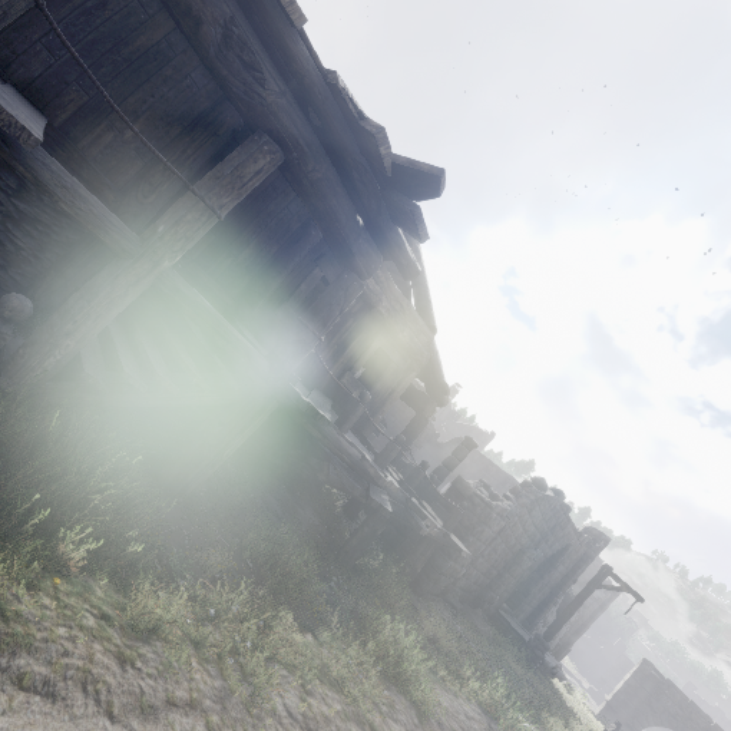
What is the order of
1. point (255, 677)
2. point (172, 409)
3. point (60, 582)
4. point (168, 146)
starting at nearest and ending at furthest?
point (60, 582)
point (255, 677)
point (168, 146)
point (172, 409)

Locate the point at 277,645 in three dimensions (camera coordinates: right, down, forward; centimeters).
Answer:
(-98, 303, 503)

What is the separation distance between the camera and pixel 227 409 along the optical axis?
6.12 m

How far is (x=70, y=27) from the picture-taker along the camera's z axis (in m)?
5.18

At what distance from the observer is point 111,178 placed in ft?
19.8

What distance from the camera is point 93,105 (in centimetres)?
559

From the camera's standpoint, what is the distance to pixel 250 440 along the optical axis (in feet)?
31.2

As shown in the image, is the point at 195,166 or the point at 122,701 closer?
the point at 122,701

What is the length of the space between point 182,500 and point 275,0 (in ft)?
19.3

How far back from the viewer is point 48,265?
6033 millimetres

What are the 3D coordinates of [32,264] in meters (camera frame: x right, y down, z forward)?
(-4.52, -1.38, 5.92)

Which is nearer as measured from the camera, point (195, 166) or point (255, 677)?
point (255, 677)

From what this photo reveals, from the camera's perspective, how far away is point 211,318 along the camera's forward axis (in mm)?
5416

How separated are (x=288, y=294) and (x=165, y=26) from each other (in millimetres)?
4389

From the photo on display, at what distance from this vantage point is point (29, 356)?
174 inches

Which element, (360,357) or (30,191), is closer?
(30,191)

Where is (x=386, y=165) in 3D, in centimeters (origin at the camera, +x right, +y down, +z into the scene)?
(21, -214, 484)

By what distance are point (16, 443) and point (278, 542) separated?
3866 millimetres

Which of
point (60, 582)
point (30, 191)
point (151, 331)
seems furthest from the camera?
point (151, 331)

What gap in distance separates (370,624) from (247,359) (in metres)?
4.79

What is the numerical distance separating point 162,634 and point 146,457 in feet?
10.0

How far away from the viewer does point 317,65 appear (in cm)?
468

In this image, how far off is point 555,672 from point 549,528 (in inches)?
309
